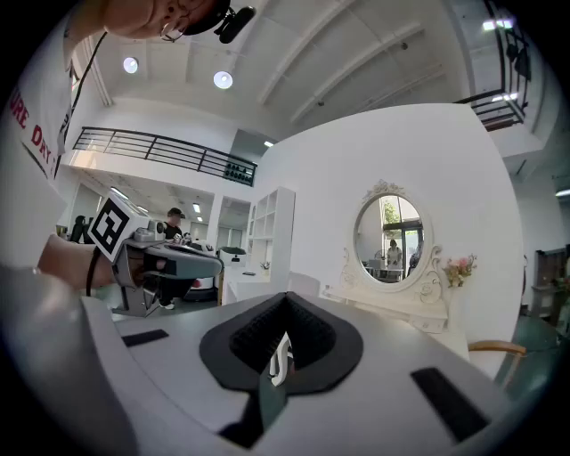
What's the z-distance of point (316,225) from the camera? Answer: 132 centimetres.
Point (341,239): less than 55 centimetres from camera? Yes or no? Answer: No.
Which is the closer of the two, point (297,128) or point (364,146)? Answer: Point (364,146).
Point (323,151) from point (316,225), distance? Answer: 86 centimetres.
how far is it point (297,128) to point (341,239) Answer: 534 centimetres.
